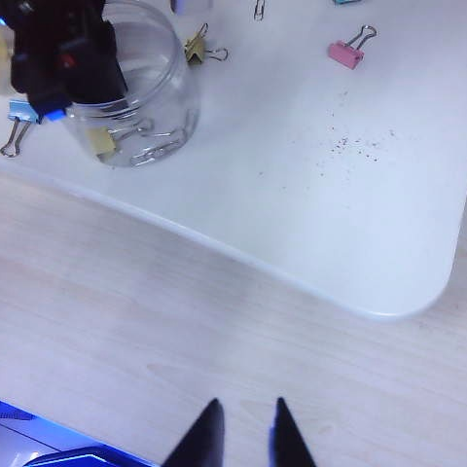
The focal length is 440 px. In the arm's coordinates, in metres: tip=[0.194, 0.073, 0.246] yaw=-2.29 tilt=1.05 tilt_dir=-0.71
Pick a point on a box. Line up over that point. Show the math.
Box: pixel (161, 92)
Spot straight below the gripper: (285, 451)
Offset right in the image ≈ -0.093 m
Offset up in the image ≈ 0.226 m
Image right, in the arm's axes = (cos(yaw), sin(yaw)) = (cos(-2.29), sin(-2.29)) = (-0.659, -0.752)
Image up, in the arm's axes = (-sin(yaw), cos(yaw)) = (0.752, -0.659)
Move = offset right · image right + offset up · image up = -0.093 · (-0.659, -0.752) + 0.226 · (0.752, -0.659) = (0.231, -0.079) m
Goal = tip + move = (0.194, 0.073) + (0.231, -0.079) = (0.425, -0.006) m
Length of the move = √(0.231² + (-0.079)²) = 0.244 m
Lined up before moving (within 0.02 m)? 0.244 ≥ 0.02, so no
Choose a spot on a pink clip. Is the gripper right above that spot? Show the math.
Pink clip: pixel (350, 51)
Spot straight below the gripper: (285, 451)
Offset right in the image ≈ 0.048 m
Offset up in the image ≈ 0.297 m
Image right, in the arm's axes = (cos(yaw), sin(yaw)) = (cos(-2.29), sin(-2.29)) = (-0.659, -0.752)
Image up, in the arm's axes = (-sin(yaw), cos(yaw)) = (0.752, -0.659)
Move = offset right · image right + offset up · image up = 0.048 · (-0.659, -0.752) + 0.297 · (0.752, -0.659) = (0.192, -0.232) m
Goal = tip + move = (0.194, 0.073) + (0.192, -0.232) = (0.386, -0.159) m
Length of the move = √(0.192² + (-0.232)²) = 0.301 m
Lined up (within 0.02 m)? 0.301 ≥ 0.02, so no
